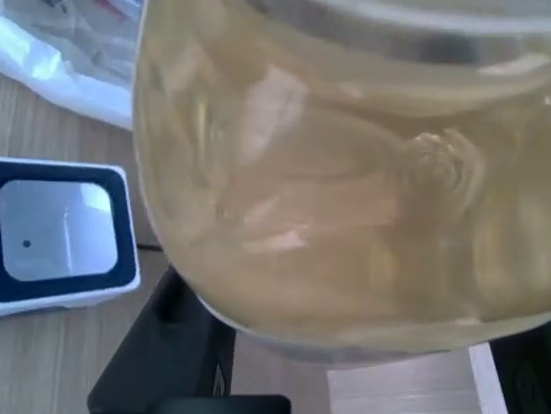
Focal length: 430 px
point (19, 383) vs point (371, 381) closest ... Point (19, 383)
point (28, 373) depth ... 0.31m
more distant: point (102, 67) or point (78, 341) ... Point (102, 67)
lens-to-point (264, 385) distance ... 0.45m
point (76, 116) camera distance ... 0.39m
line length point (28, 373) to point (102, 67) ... 0.28m
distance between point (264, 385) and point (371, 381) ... 0.12m
